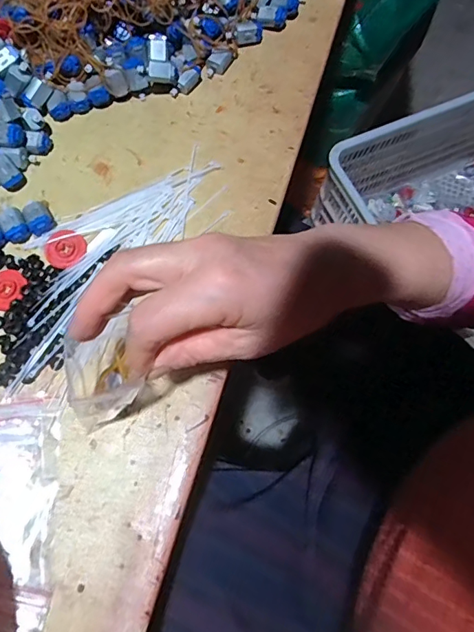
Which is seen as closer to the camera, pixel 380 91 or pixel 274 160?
pixel 274 160

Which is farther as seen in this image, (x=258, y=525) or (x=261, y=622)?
(x=258, y=525)

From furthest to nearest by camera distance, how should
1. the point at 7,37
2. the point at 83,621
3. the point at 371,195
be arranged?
the point at 371,195
the point at 7,37
the point at 83,621

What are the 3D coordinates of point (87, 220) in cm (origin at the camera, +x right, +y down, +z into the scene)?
(-12.6, -8.2, 38.0)

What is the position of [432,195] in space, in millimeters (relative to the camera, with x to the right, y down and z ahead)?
(489, -314, 1195)

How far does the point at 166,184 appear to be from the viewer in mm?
392

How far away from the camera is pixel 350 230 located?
0.914 ft

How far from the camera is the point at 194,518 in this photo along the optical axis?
1.417 ft

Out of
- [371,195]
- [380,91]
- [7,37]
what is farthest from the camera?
[371,195]

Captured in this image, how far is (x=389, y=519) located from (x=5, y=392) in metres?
0.283

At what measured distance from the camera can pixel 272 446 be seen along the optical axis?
3.405 feet

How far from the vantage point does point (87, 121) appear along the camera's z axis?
1.353 ft

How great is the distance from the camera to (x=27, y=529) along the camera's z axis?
325 millimetres

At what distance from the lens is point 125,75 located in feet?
1.309

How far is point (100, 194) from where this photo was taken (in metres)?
0.391

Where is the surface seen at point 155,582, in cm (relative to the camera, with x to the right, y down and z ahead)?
(-5.2, 15.9, 32.1)

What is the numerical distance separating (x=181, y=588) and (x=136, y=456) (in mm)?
129

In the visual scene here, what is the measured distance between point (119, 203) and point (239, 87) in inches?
6.58

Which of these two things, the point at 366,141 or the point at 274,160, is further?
the point at 366,141

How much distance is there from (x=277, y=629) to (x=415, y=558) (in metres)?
0.154

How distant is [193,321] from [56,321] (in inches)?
6.94

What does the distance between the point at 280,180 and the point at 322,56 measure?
0.148 meters

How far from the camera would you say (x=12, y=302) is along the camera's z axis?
35.4cm
